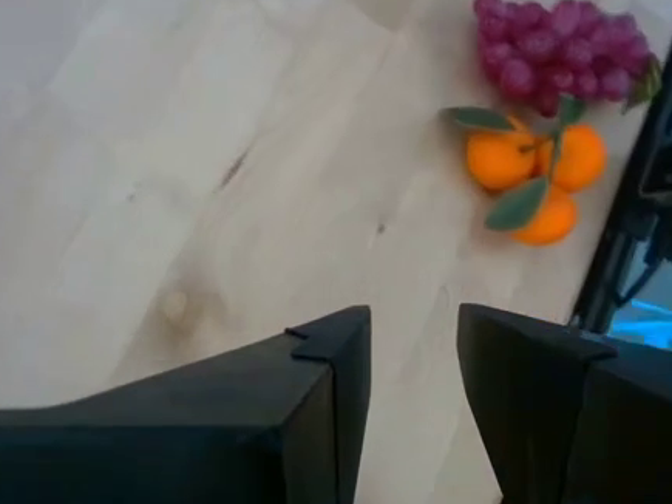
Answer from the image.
- whats closer to the camera the spot at 488,466 or the spot at 447,153
- the spot at 488,466
- Determine whether the red grapes at pixel 561,42 is located at a distance greater than 8.9 inches from the camera.
- yes
- How much is the distance from the spot at 212,271 to the red grapes at pixel 561,42? Answer in inches. Write numbers in words.
- nine inches
- Distance, the spot at 121,31 to the spot at 488,466? Answer in inches. Write numbers in words.
- eleven inches
- How far away from the viewer does the spot at 317,211 sit? Answer in inches. Write numbers in words.
- eleven inches
